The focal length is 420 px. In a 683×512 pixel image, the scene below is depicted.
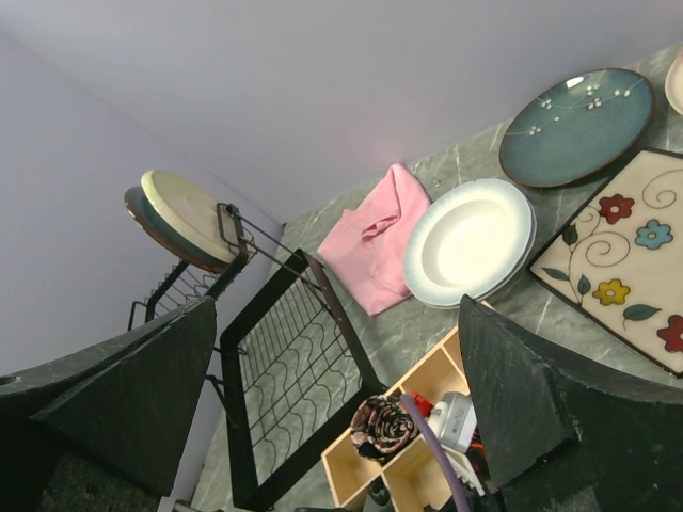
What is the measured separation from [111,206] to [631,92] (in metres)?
0.96

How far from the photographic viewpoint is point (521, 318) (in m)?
0.53

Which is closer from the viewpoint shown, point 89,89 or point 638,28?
point 638,28

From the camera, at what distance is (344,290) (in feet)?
2.69

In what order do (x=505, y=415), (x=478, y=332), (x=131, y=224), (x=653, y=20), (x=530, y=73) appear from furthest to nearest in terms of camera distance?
(x=131, y=224) > (x=530, y=73) > (x=653, y=20) > (x=478, y=332) > (x=505, y=415)

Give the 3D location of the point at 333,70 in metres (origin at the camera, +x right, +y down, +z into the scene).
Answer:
(-0.028, -0.328, 0.749)

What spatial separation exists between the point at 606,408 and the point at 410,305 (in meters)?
0.62

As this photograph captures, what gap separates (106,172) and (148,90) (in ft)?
0.66

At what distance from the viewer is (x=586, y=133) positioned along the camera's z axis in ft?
1.96

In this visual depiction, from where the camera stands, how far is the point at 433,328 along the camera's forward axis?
2.046ft

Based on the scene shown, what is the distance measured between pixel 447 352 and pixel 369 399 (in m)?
0.12

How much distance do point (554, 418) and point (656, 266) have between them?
47.0 cm

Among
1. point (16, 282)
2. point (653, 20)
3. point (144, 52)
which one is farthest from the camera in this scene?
point (144, 52)

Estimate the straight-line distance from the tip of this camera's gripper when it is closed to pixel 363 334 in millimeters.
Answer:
584

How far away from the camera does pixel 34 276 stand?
2.495ft

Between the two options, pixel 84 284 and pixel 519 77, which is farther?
pixel 84 284

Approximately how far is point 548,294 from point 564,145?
241 mm

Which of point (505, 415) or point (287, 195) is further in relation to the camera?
point (287, 195)

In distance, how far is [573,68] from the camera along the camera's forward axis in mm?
645

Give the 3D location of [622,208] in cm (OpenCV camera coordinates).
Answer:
(33.0, -5.5, 50.1)

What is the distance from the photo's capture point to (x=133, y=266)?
0.90m

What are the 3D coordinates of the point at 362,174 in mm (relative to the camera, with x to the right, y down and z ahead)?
(30, -182, 961)

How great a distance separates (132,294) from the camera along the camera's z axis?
0.88 meters

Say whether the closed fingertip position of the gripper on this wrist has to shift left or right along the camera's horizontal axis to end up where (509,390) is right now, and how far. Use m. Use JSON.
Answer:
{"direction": "right", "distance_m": 0.043}

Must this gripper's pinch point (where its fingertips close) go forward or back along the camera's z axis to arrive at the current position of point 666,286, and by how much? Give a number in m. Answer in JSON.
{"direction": "forward", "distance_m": 0.278}

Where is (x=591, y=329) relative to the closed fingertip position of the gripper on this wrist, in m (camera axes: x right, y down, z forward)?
(0.277, 0.066, 0.317)

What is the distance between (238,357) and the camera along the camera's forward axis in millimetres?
908
